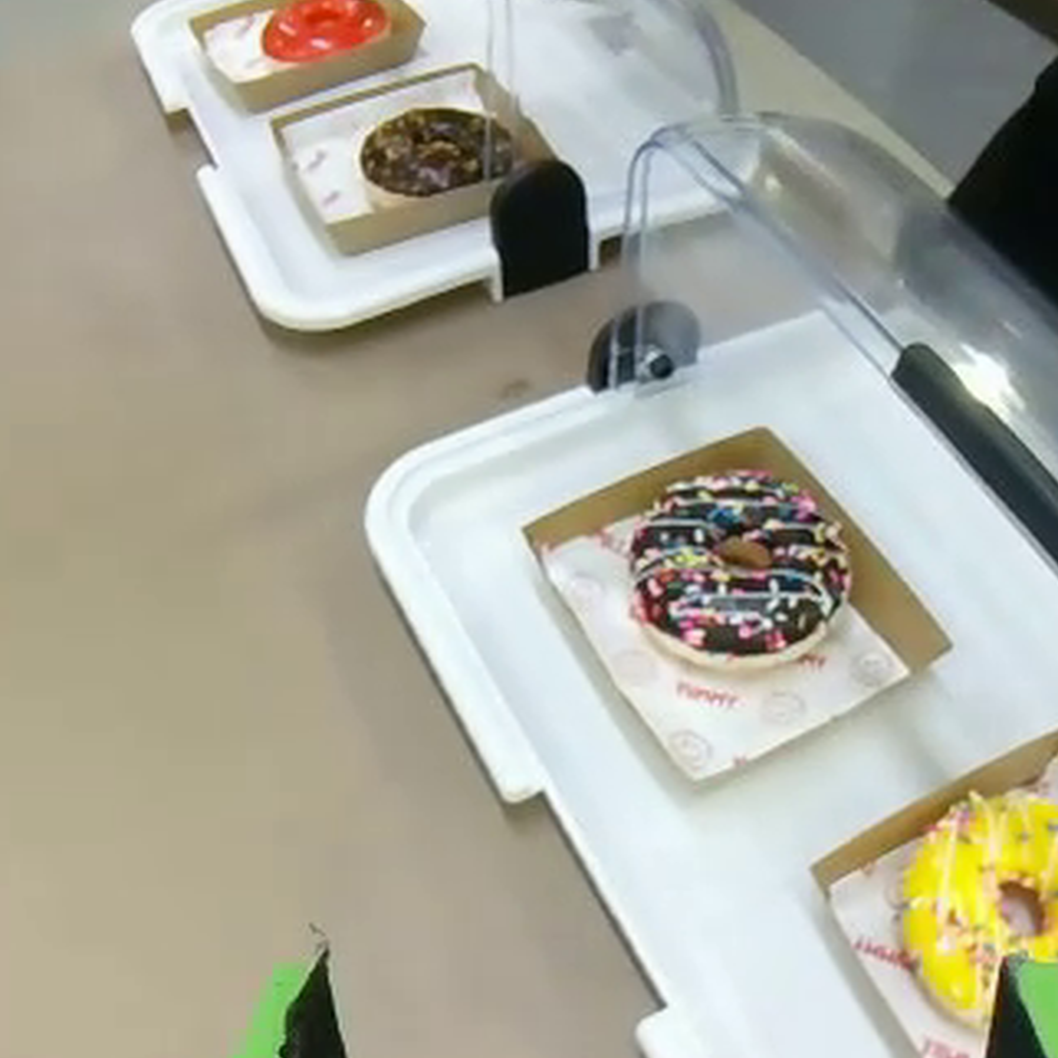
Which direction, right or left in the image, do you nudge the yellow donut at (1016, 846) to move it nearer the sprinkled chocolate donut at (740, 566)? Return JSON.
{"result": "left"}
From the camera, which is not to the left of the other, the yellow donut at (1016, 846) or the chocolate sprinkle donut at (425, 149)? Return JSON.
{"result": "the yellow donut"}
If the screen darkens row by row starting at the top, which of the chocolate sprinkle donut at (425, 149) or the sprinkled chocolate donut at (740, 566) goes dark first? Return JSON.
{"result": "the chocolate sprinkle donut"}
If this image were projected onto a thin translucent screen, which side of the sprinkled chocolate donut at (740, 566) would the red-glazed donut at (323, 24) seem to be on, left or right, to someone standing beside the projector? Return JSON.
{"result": "left"}
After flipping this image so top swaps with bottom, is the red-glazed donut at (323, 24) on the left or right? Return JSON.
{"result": "left"}
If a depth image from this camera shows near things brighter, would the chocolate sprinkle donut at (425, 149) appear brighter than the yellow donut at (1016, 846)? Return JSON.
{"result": "no"}
